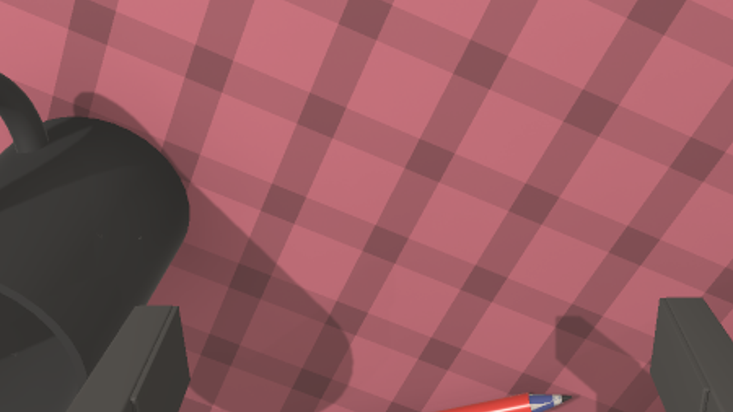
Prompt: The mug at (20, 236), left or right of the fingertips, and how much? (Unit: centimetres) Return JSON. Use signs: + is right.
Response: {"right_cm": -10.9}

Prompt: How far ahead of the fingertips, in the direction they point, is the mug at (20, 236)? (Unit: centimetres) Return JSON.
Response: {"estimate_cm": 6.1}

